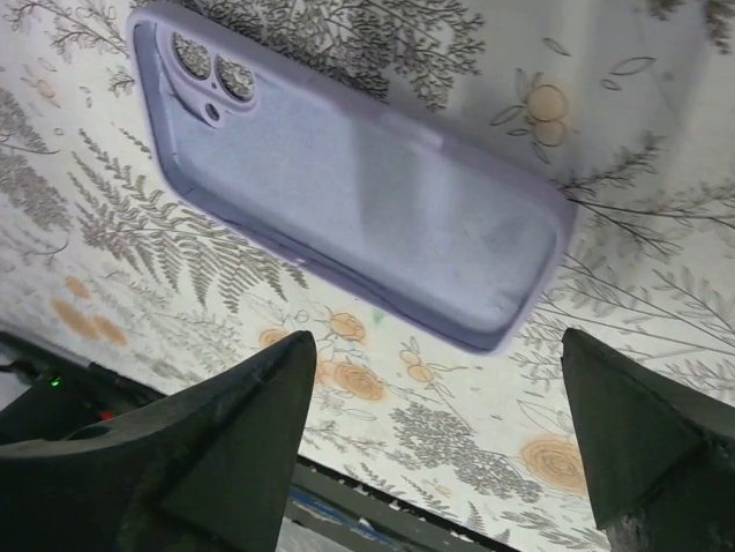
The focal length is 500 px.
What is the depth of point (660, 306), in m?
0.151
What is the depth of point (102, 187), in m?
0.237
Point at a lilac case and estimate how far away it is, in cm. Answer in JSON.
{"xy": [342, 181], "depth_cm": 16.9}
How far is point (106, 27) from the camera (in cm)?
17.2
